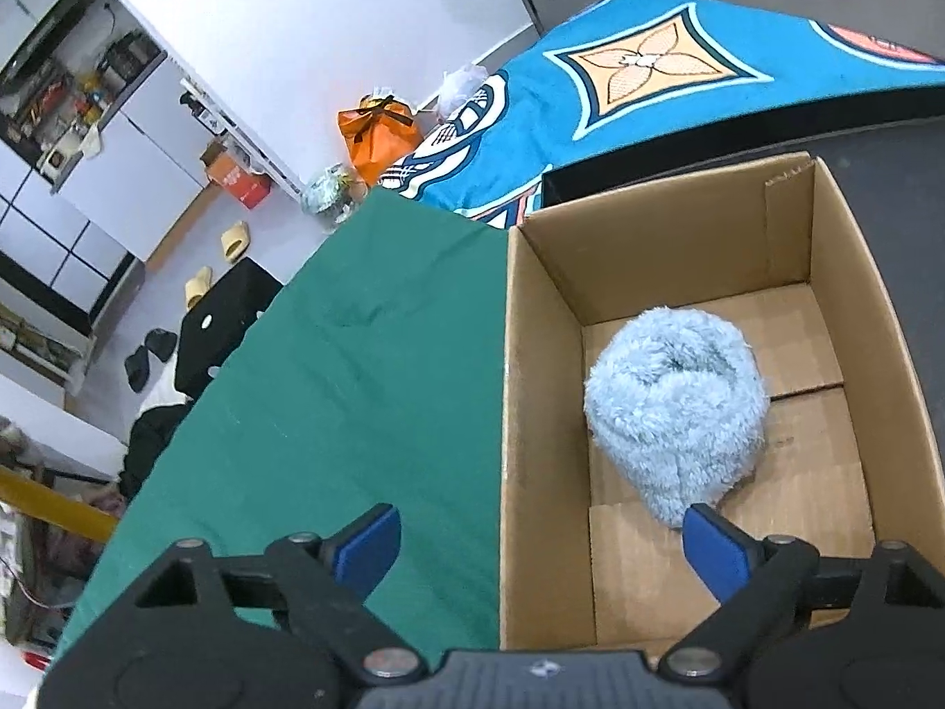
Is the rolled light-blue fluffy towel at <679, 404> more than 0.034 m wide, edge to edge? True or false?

true

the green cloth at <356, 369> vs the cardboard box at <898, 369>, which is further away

the green cloth

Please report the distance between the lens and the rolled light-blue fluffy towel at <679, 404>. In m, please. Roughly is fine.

0.19 m

